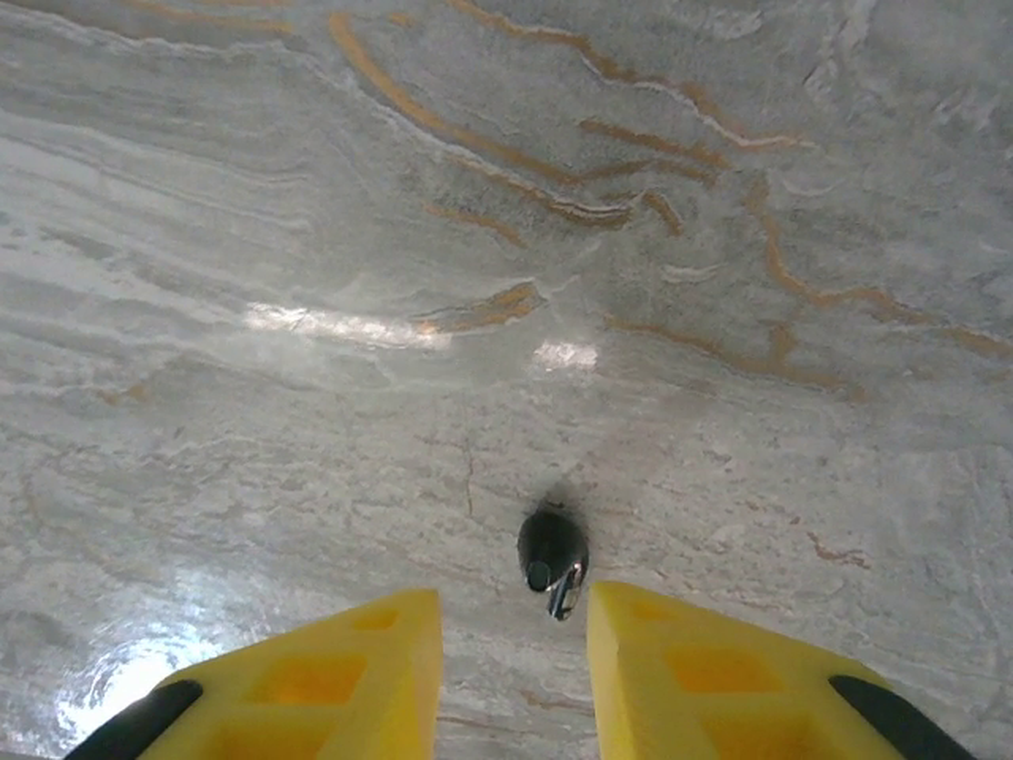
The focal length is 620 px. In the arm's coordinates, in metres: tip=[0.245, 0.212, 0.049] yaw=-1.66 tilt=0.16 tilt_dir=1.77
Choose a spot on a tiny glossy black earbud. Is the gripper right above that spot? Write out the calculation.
Tiny glossy black earbud: pixel (554, 553)
Where the gripper would land: (542, 467)
Gap right in the picture ≈ 0.003 m
Gap up in the picture ≈ -0.016 m
Picture right, in the arm's axes = (cos(yaw), sin(yaw)) = (cos(-1.66), sin(-1.66)) = (-0.089, -0.996)
Picture up, in the arm's axes = (-sin(yaw), cos(yaw)) = (0.996, -0.089)
Move = gap right * picture right + gap up * picture up = 0.003 * (-0.089, -0.996) + (-0.016) * (0.996, -0.089) = (-0.016, -0.002) m
New position = tip + move = (0.245, 0.212) + (-0.016, -0.002) = (0.229, 0.210) m
Distance to move = sqrt((-0.016)^2 + (-0.002)^2) = 0.016 m
Lined up (within 0.02 m)? 0.016 < 0.02, so yes
